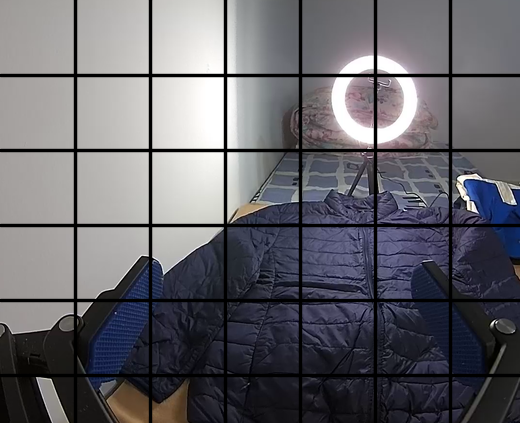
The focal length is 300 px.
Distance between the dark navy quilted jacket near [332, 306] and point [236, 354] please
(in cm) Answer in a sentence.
I'd say 20.0 centimeters.
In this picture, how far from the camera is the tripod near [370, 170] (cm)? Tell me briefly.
Depth: 90.3 centimeters.
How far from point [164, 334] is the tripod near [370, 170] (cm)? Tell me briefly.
roughly 75.5 centimeters
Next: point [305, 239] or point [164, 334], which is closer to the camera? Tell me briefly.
Looks like point [164, 334].
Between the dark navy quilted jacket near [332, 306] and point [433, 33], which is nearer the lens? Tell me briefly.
Should be the dark navy quilted jacket near [332, 306].
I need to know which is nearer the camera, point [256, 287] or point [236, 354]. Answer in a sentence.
Point [236, 354] is closer to the camera.
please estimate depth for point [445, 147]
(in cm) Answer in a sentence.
I'd say 150.4 centimeters.
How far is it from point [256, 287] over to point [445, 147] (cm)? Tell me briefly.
~151.0 centimeters
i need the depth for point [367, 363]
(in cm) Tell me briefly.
Estimated at 40.5 centimeters.
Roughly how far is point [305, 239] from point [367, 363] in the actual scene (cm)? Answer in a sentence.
The distance is about 39.8 centimeters.
